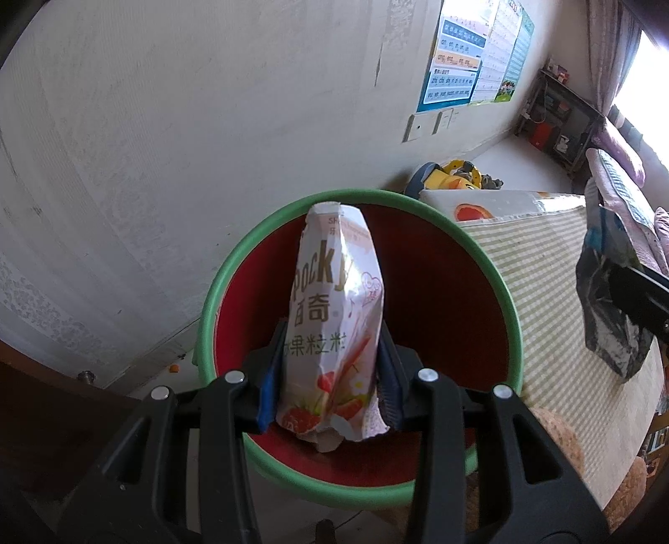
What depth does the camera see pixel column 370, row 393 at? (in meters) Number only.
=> 0.091
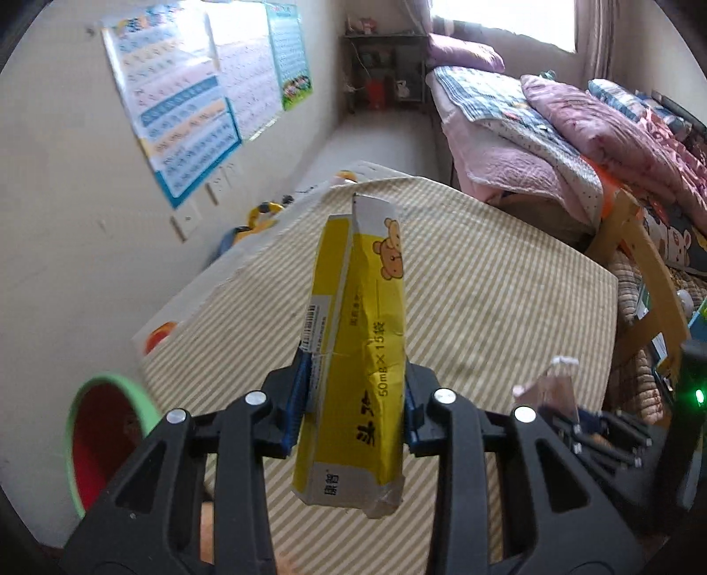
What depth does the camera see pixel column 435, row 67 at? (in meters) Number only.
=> 1.550
